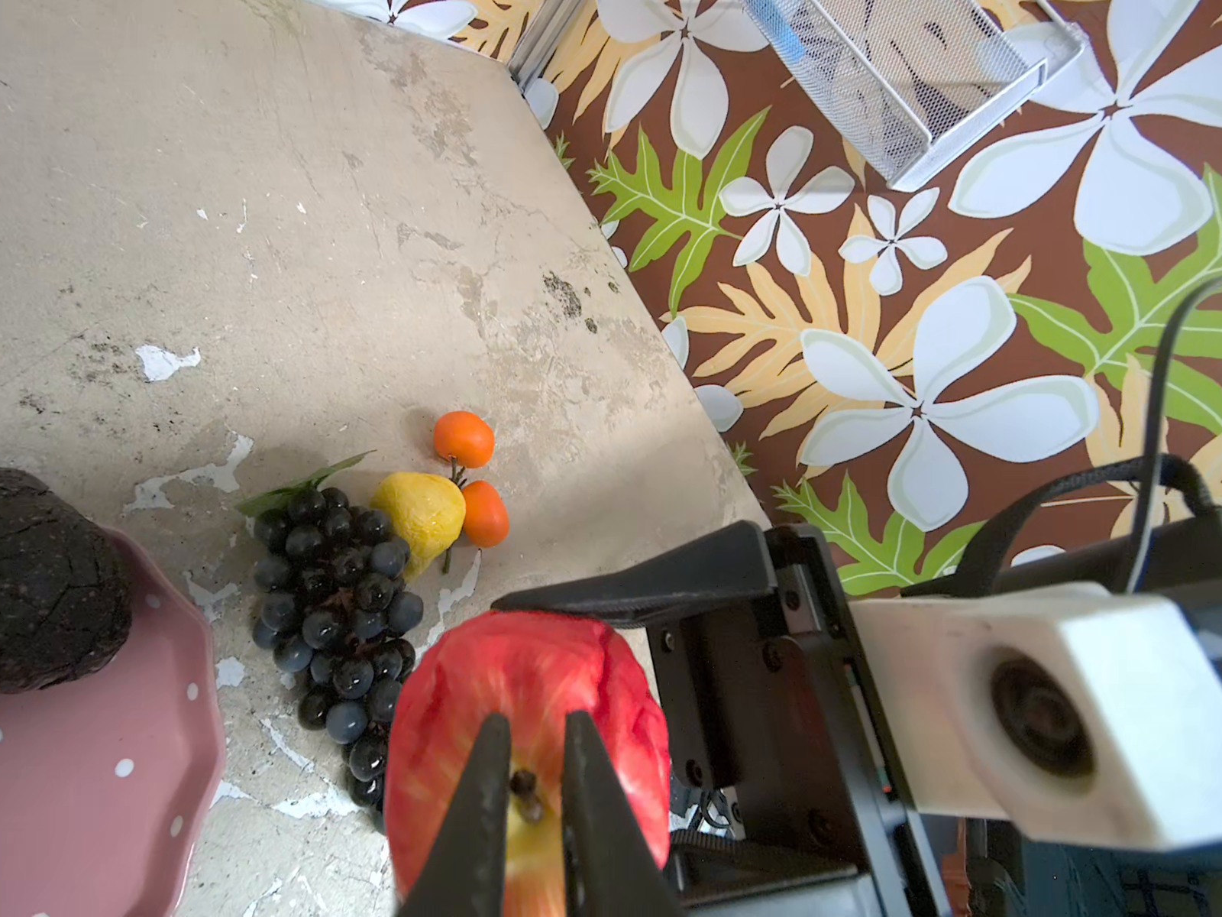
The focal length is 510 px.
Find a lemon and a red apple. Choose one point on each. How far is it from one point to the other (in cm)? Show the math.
Lemon: pixel (425, 504), depth ≈ 29.5 cm
Red apple: pixel (531, 666), depth ≈ 11.0 cm
Offset across the image ≈ 6.4 cm
Depth offset = 29.5 − 11.0 = 18.5 cm
Distance = √(offset across the image² + depth offset²) = √(6.4² + 18.5²) = 19.6 cm
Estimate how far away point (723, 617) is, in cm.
16.9
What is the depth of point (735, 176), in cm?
63.5
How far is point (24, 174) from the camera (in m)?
0.280
